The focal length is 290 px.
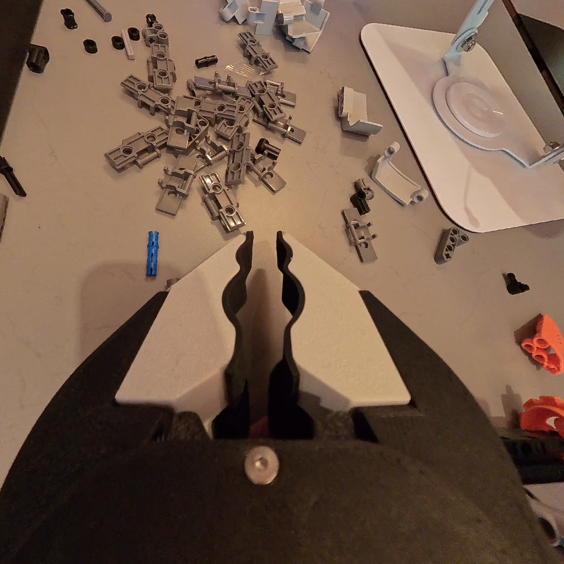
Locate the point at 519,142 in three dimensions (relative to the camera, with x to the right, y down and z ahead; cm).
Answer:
(21.7, -13.0, 27.5)

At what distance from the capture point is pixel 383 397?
0.222 ft

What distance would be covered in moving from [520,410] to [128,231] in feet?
0.83

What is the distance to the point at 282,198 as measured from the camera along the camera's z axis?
7.29 inches

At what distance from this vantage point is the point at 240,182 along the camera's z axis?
0.548 ft

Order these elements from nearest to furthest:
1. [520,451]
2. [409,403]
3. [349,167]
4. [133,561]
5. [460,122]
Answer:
1. [133,561]
2. [409,403]
3. [520,451]
4. [349,167]
5. [460,122]

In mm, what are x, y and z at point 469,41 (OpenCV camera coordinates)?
(174, -228, 271)

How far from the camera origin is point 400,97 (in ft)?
0.82

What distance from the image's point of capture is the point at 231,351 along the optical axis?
0.245 ft

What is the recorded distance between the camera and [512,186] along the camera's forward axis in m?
0.26

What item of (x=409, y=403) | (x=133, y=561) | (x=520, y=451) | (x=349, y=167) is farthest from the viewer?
(x=349, y=167)

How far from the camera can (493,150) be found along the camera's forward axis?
26.3cm

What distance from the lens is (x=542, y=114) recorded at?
32.0 centimetres

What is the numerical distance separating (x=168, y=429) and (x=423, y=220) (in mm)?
216

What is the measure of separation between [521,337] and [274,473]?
0.23 m

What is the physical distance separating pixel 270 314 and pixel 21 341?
0.11 metres

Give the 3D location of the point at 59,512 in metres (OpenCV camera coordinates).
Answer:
(-0.034, 0.034, 0.044)

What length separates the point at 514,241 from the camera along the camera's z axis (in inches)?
9.53

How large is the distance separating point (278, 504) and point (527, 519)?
40 millimetres

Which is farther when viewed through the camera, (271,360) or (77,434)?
(271,360)

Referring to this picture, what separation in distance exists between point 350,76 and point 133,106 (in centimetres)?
18.0

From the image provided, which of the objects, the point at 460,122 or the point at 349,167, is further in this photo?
the point at 460,122

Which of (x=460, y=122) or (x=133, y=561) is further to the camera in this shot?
(x=460, y=122)
